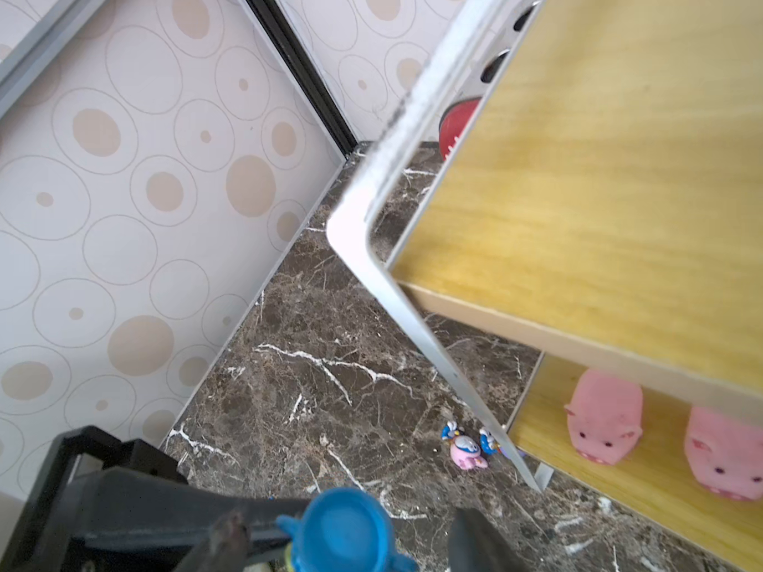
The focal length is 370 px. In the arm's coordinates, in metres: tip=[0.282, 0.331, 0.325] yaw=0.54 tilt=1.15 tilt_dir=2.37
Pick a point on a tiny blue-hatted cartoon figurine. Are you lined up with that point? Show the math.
Tiny blue-hatted cartoon figurine: at (346, 554)
Spot straight below the gripper: (351, 529)
Gap right in the image ~ -0.001 m
Gap up in the image ~ -0.005 m
Image right, in the arm's axes = (cos(yaw), sin(yaw)) = (cos(0.54), sin(0.54)) = (0.858, 0.514)
Image up, in the arm's axes = (-sin(yaw), cos(yaw)) = (-0.514, 0.858)
Move = gap right * image right + gap up * image up = -0.001 * (0.858, 0.514) + (-0.005) * (-0.514, 0.858) = (0.002, -0.005) m
New position = tip + move = (0.282, 0.331) + (0.002, -0.005) = (0.284, 0.326) m
Distance to move = sqrt(0.002**2 + (-0.005)**2) = 0.005 m
Lined up (within 0.02 m)? 0.005 < 0.02, so yes
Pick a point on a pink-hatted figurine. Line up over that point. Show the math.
Pink-hatted figurine: at (465, 454)
Spot straight below the gripper: (351, 529)
Gap right in the image ~ -0.033 m (measured parallel to the ground, though from here the point appears right of the landing spot)
Gap up in the image ~ 0.094 m
Image right, in the arm's axes = (cos(yaw), sin(yaw)) = (cos(0.54), sin(0.54)) = (0.858, 0.514)
Image up, in the arm's axes = (-sin(yaw), cos(yaw)) = (-0.514, 0.858)
Move = gap right * image right + gap up * image up = -0.033 * (0.858, 0.514) + 0.094 * (-0.514, 0.858) = (-0.077, 0.064) m
New position = tip + move = (0.282, 0.331) + (-0.077, 0.064) = (0.205, 0.395) m
Distance to move = sqrt((-0.077)**2 + 0.064**2) = 0.100 m
Lined up before moving (within 0.02 m)? 0.100 >= 0.02, so no
